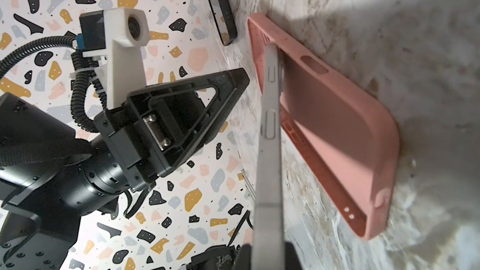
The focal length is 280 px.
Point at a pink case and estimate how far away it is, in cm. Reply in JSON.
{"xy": [341, 129], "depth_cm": 12.9}
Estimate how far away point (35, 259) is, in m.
0.256
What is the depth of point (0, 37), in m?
0.633
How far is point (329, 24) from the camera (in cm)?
12.8
